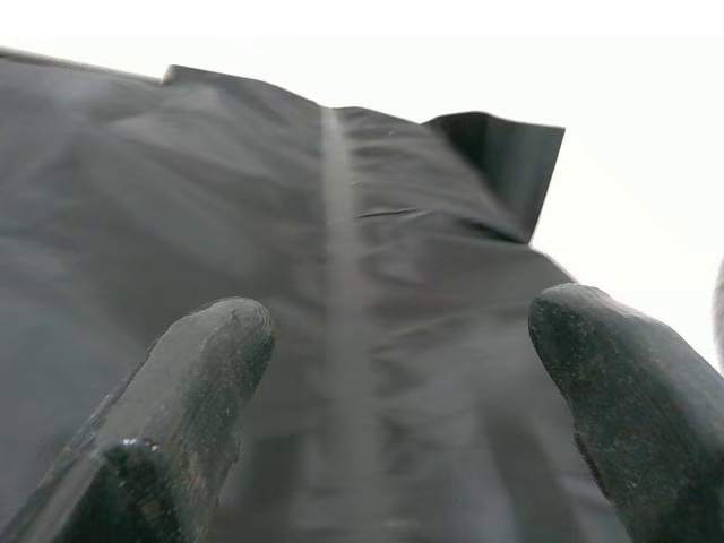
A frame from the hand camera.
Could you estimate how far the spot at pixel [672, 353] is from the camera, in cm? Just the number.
6.7
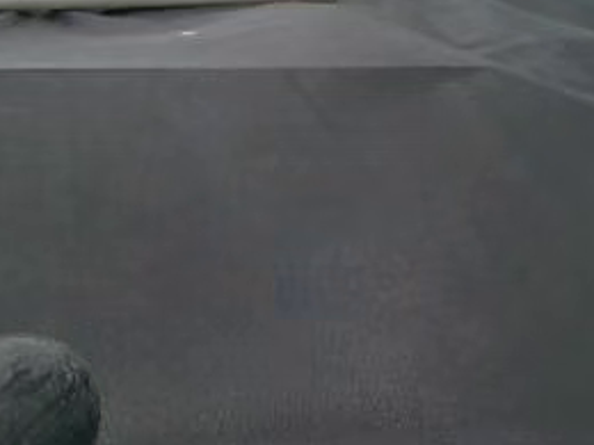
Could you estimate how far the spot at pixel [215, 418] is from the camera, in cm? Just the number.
16.2
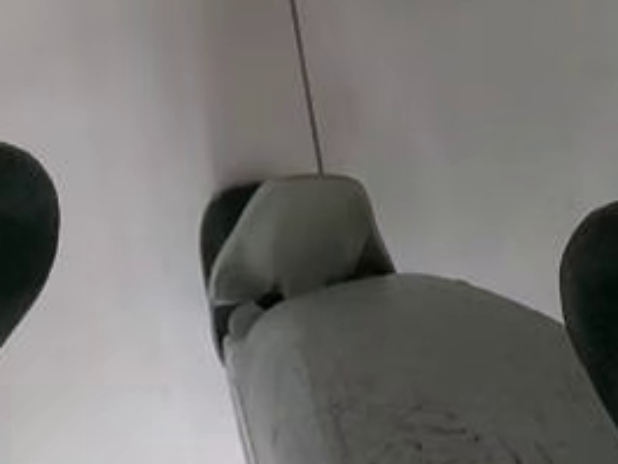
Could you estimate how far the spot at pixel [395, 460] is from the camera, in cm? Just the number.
13.9
